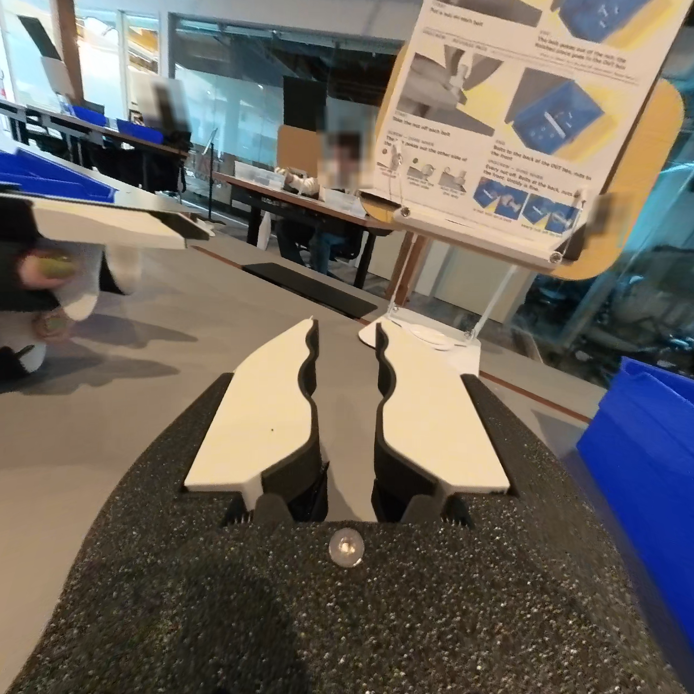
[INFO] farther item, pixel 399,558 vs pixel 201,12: pixel 201,12
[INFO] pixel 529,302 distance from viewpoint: 401 centimetres
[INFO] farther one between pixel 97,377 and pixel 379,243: pixel 379,243
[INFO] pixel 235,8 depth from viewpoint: 367 centimetres
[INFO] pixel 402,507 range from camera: 19 centimetres
